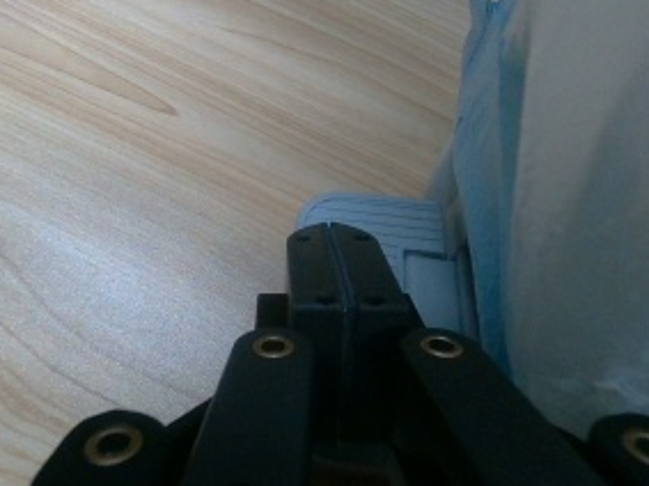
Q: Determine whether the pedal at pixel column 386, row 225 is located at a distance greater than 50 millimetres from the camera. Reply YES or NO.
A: YES
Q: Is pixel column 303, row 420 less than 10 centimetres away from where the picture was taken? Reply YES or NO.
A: YES
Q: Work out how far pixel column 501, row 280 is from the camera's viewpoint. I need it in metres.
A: 0.090 metres
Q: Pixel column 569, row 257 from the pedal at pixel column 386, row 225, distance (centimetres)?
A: 4.0 centimetres
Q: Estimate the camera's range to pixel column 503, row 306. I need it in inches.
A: 3.6 inches
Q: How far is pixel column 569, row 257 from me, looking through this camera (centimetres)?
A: 7.8 centimetres
